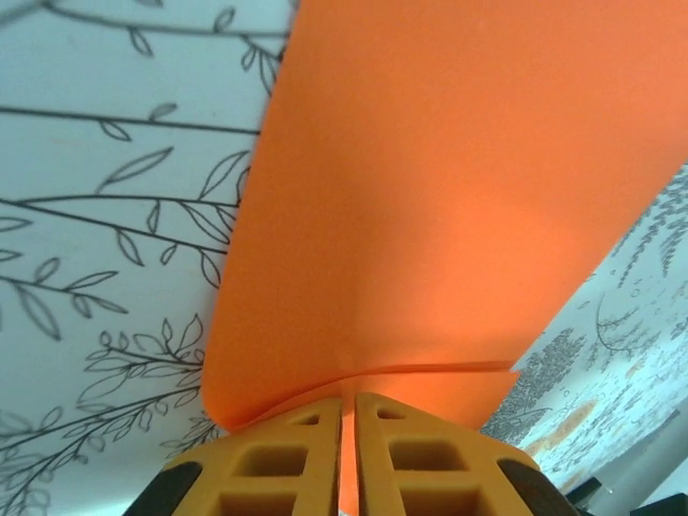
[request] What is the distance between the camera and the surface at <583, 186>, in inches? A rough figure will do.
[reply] 4 in.
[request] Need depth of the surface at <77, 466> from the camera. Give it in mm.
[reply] 67 mm.
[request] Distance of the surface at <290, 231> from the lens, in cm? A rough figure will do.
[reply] 6 cm.
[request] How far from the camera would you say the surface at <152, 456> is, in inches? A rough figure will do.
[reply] 3 in.
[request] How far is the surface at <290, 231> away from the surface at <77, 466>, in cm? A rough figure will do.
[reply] 5 cm.
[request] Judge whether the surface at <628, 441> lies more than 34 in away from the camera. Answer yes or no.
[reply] No.
